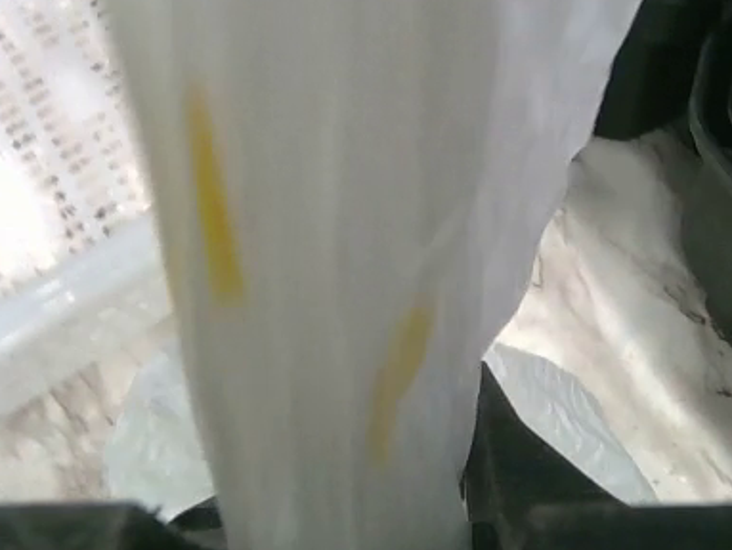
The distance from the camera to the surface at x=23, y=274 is 0.335 m.
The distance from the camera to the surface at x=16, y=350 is 0.208 m.
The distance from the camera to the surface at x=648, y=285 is 0.295 m.
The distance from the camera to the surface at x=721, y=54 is 0.211 m.
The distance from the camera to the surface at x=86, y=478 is 0.297 m.
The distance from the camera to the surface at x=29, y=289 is 0.211 m.
